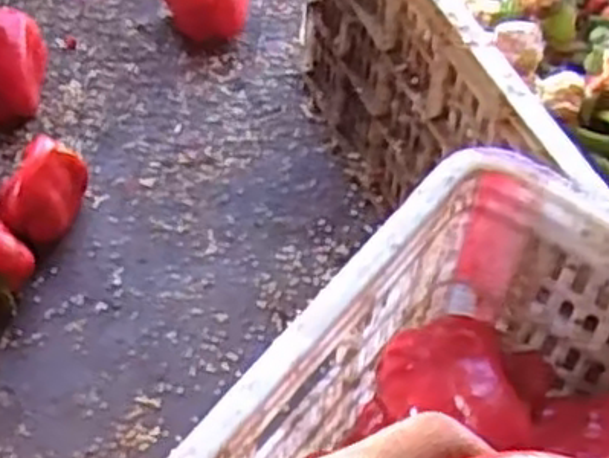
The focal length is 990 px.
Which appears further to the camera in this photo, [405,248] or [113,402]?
[113,402]

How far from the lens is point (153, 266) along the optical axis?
2.859ft

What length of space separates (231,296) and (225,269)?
0.027 metres

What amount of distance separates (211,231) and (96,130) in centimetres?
17.7

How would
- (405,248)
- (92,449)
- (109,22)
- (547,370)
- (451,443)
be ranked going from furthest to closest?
(109,22)
(92,449)
(547,370)
(405,248)
(451,443)

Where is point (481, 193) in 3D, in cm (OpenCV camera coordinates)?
(10.4, -2.1, 59.4)

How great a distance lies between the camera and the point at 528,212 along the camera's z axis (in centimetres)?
58.3

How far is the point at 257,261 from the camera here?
0.880 meters

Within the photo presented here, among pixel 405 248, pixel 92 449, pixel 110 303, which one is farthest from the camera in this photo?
pixel 110 303

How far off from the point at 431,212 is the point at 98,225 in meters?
0.424

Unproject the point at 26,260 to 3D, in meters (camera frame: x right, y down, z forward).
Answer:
(-0.235, 0.026, 0.822)

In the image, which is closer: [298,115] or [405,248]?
[405,248]

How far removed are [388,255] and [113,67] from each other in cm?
57.8

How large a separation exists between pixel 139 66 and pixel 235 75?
0.104 metres

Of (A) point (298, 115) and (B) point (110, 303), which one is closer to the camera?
(B) point (110, 303)

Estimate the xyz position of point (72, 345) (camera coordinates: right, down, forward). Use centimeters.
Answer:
(-19.5, 9.8, 81.7)

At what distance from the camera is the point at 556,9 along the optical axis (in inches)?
26.41

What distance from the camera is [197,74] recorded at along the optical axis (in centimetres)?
103.0

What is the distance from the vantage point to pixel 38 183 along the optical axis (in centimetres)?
84.4

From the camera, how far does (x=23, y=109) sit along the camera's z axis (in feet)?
3.172

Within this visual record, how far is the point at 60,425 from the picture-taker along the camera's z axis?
0.768 metres

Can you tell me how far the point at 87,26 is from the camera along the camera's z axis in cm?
106.8

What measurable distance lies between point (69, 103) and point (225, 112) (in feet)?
0.523
